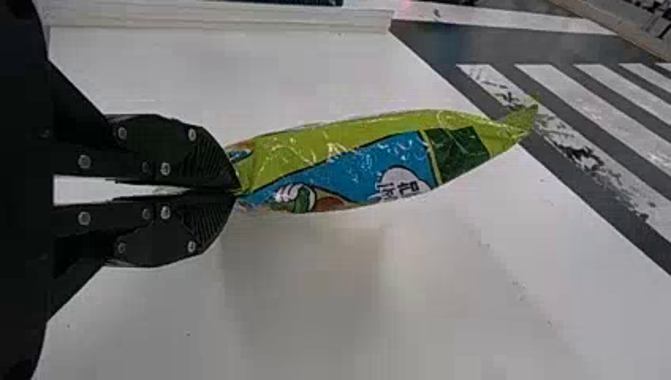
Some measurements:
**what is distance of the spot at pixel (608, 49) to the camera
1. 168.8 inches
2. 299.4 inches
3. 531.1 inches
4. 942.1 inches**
1.

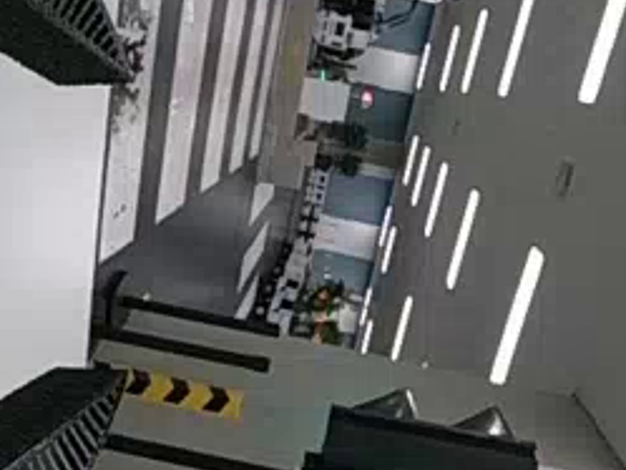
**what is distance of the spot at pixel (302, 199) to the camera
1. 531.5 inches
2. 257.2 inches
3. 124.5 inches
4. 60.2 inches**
1.

